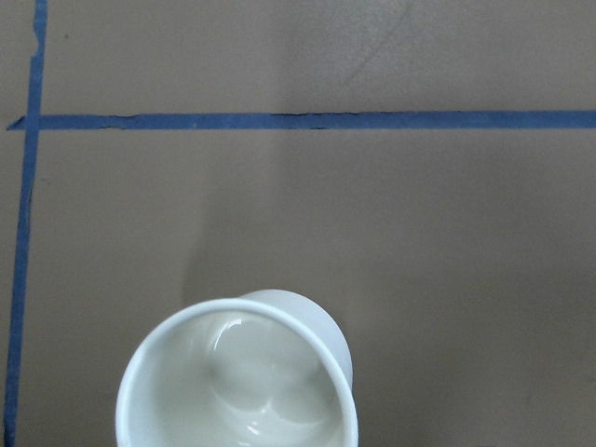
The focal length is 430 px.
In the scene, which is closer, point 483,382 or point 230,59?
point 483,382

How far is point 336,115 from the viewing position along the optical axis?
0.240 metres

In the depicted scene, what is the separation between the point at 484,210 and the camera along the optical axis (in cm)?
22.6

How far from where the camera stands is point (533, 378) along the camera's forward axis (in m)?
0.218

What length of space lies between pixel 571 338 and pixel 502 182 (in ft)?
0.282

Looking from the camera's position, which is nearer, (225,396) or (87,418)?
(225,396)

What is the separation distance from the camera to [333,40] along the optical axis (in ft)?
0.798

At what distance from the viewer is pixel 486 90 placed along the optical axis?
22.9 centimetres

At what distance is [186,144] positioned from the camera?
0.830 feet

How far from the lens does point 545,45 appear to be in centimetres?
22.6

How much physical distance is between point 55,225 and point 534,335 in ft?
0.912

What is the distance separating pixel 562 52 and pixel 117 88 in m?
0.251

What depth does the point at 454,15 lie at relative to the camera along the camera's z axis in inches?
9.21

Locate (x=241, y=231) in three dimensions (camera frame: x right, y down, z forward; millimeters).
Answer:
(-33, 5, 245)

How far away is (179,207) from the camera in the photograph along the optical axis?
9.90 inches

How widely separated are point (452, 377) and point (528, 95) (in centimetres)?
15.3

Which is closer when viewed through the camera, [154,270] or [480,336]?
[480,336]

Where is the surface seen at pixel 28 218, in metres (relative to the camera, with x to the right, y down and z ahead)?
(-0.168, -0.002, 0.266)

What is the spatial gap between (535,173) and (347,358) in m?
0.138

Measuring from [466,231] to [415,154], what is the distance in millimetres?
49

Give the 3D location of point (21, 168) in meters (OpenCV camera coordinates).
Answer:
(-0.173, -0.034, 0.269)
